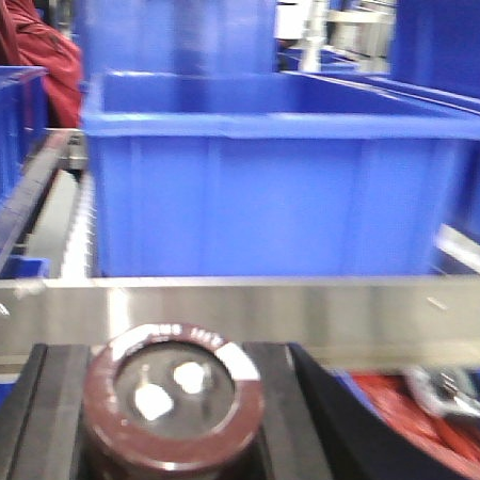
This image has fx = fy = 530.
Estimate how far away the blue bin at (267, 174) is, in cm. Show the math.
True size: about 34.5 cm
Edge pixels: (95, 175), (459, 173)
Apparent size = sqrt((459 - 95)^2 + (175 - 173)^2) = 364 px
Depth = focal length * true size / apparent size = 530 * 34.5 / 364 = 50.2 cm
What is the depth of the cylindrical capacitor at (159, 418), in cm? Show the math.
True size: about 2.9 cm
Edge pixels: (84, 418), (260, 418)
Apparent size = 260 - 84 = 176 px
Depth = focal length * true size / apparent size = 530 * 2.9 / 176 = 8.7 cm
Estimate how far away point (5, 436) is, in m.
0.08
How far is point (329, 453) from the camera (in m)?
0.08
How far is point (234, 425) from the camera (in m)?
0.09
